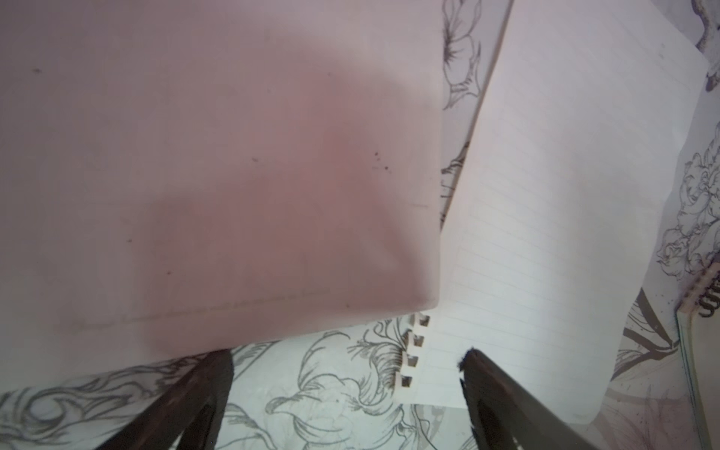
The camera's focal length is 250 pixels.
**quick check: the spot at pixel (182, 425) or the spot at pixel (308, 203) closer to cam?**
The spot at pixel (182, 425)

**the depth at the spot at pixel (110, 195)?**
About 7.9 cm

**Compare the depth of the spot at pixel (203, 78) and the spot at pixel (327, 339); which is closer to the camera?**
The spot at pixel (203, 78)

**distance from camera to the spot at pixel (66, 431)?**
About 8.1 cm

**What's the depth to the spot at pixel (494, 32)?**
About 12.2 cm

